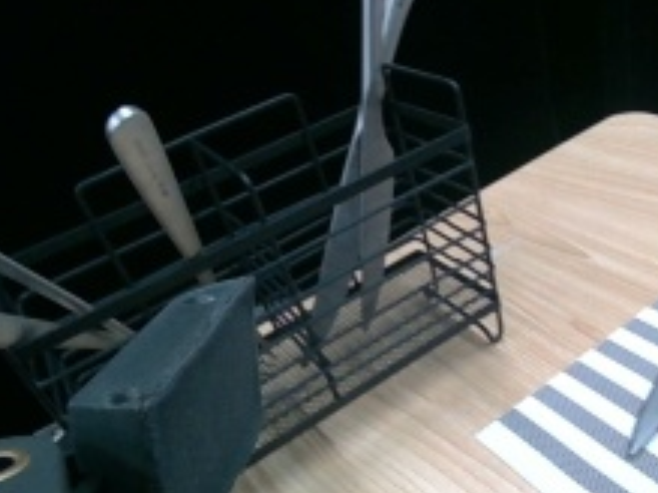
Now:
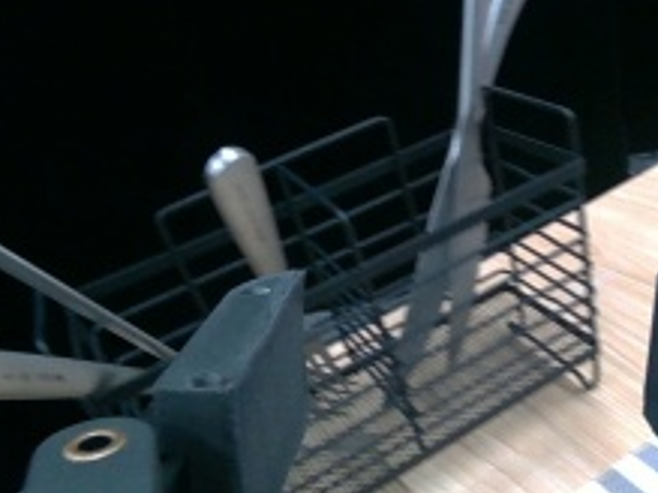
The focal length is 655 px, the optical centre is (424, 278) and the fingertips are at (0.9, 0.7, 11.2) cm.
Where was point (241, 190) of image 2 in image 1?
[139, 145]
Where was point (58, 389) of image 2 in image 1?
out of view
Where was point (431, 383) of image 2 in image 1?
[340, 335]
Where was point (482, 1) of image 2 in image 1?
out of view
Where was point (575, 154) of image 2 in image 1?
[462, 122]
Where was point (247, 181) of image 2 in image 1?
[145, 138]
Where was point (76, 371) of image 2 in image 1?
out of view
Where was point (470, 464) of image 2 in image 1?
[383, 412]
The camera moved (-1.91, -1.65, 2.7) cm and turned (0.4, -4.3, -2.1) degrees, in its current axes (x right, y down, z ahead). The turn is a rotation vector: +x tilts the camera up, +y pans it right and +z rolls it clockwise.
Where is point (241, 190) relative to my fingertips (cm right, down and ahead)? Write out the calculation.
Same point in image 1: (139, 145)
Lens distortion: small
Without the rotation = (139, 145) rotated by (-0.4, 4.3, 2.1) degrees = (201, 144)
Shift in y = 144 - 190 = -46 px
Pixels from centre = 144 - 278 = -134 px
Depth = (focal length × move down - pixels from centre × move ahead) / shift = (655 × (-1.65) - (-134) × 2.7) / (-46) = (-1080.75 - (-361.8)) / (-46) = -718.95 / (-46) = 15.6 cm
Right of the camera = (x - centre x) × depth / focal length = (241 - 424) × 15.6 / 655 = -4.4 cm
Down from the camera = (y - centre y) × depth / focal length = (190 - 278) × 15.6 / 655 = -2.1 cm
From the fingertips = (right, down, depth) - fingertips = (-4.4, -2.1, 15.6) - (0.9, 0.7, 11.2) = (-5.3, -2.8, 4.4) cm
Between the fingers? no
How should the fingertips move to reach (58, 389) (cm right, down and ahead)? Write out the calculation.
Same point in image 1: out of view, so can't triangulate
Depth by eye ≈ 18.9 cm
Right of the camera = (x - centre x) × depth / focal length = (58 - 424) × 18.9 / 655 = -10.6 cm
Down from the camera = (y - centre y) × depth / focal length = (389 - 278) × 18.9 / 655 = 3.2 cm
From the fingertips = (right, down, depth) - fingertips = (-10.6, 3.2, 18.9) - (0.9, 0.7, 11.2) = (-11.5, 2.5, 7.7) cm
Between the fingers? no
